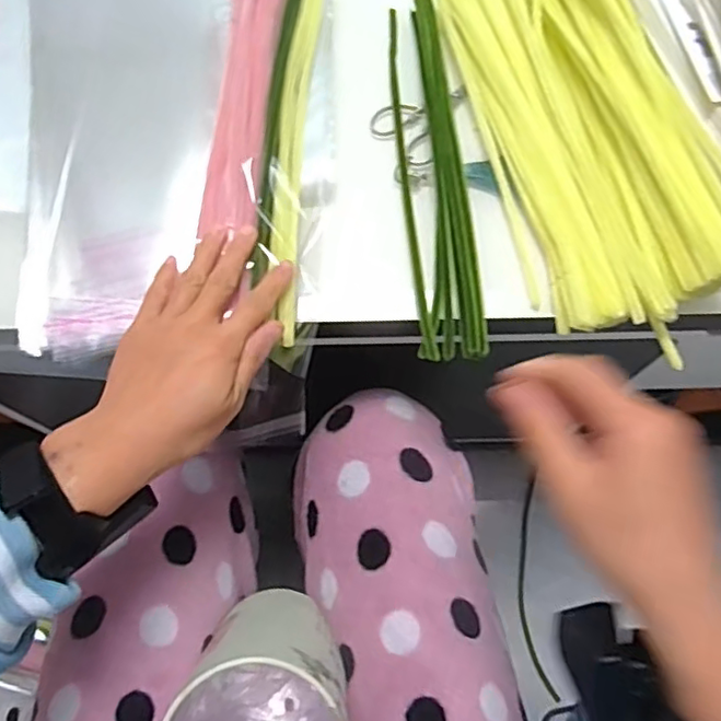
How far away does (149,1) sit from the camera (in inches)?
19.06

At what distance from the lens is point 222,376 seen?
36.7cm

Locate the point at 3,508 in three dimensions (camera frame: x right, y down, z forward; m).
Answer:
(-0.166, 0.067, 0.307)

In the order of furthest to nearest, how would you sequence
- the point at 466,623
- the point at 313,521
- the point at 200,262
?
the point at 313,521, the point at 466,623, the point at 200,262

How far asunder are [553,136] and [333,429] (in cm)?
26.9

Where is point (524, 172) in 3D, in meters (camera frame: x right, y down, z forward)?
(0.115, -0.133, 0.449)

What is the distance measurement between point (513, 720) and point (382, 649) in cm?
9.9

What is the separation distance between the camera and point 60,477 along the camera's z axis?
0.324 m

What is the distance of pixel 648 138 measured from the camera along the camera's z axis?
419mm

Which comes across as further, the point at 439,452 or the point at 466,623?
the point at 439,452

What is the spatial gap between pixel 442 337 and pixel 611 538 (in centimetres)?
17.7

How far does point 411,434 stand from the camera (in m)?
0.500

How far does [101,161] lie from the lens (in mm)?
447

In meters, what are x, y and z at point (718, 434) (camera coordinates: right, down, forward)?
(0.520, 0.104, 0.972)

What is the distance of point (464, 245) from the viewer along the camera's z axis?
0.428 meters

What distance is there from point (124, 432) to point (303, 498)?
20.9cm

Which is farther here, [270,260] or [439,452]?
[439,452]

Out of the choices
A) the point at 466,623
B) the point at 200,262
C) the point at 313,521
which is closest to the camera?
the point at 200,262

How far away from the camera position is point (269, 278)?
1.329ft

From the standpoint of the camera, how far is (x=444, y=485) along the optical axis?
1.622 feet

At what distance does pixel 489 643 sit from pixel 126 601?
0.246 metres

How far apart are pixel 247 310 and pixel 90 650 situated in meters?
0.253

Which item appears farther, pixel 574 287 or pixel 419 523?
pixel 419 523
